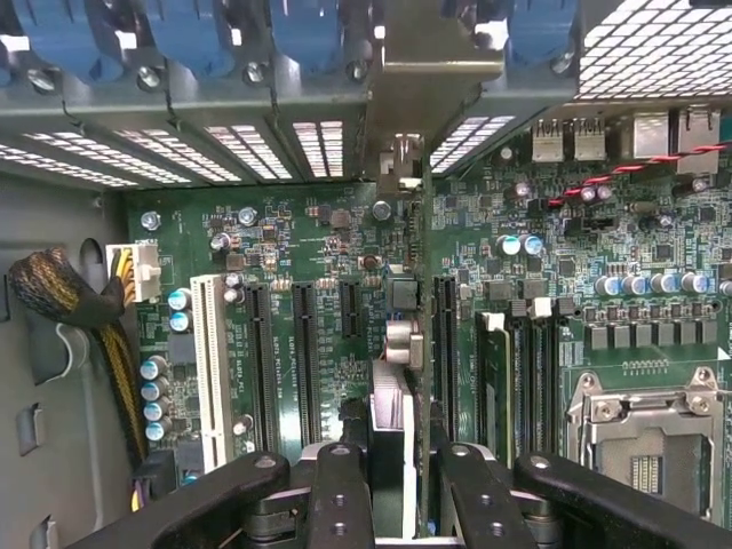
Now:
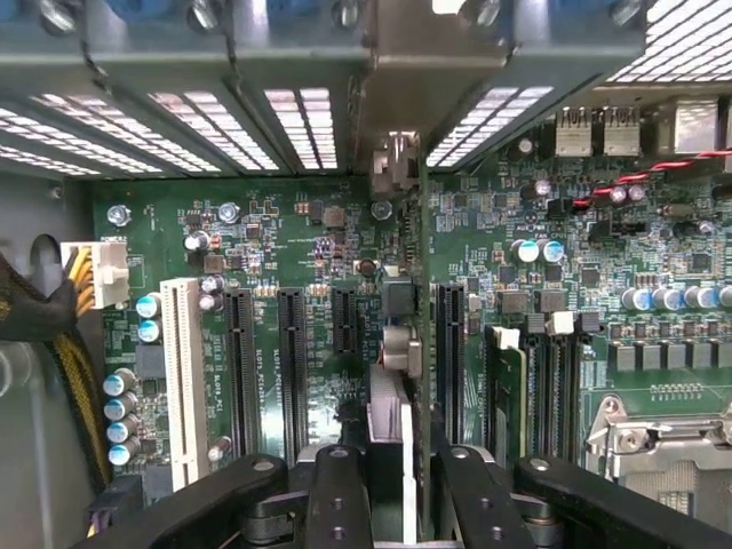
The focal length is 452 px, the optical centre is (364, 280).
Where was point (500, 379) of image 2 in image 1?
[488, 357]
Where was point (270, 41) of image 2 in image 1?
[302, 91]
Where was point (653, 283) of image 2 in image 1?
[622, 271]
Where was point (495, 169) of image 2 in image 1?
[481, 174]
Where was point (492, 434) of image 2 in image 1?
[483, 407]
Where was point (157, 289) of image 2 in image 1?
[186, 285]
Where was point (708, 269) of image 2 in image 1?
[670, 258]
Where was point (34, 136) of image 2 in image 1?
[99, 157]
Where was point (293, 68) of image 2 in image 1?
[318, 109]
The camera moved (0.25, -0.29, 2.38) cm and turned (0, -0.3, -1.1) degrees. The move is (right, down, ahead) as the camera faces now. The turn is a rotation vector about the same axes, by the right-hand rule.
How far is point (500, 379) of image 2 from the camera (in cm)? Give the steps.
In image 1: (488, 357)
Lens distortion: small
With the camera's turn undone = (488, 357) rotated by (0, 0.3, 1.1) degrees = (489, 360)
Disparity in y = 360 - 379 = -19 px
Pixels from centre = 360 - 280 = 80 px
Depth = (focal length · move down - pixels from centre · move ahead) / disparity = (452 · (-0.29) - 80 · 2.38) / (-19) = (-131.08 - 190.4) / (-19) = -321.48 / (-19) = 16.9 cm
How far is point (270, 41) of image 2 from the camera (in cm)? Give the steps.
In image 1: (302, 91)
Lens distortion: small
With the camera's turn undone = (302, 91) rotated by (0, 0.3, 1.1) degrees = (308, 90)
Disparity in y = 90 - 41 = 49 px
Pixels from centre = 90 - 280 = -190 px
Depth = (focal length · move down - pixels from centre · move ahead) / disparity = (452 · (-0.29) - (-190) · 2.38) / 49 = (-131.08 - (-452.2)) / 49 = 321.12 / 49 = 6.6 cm
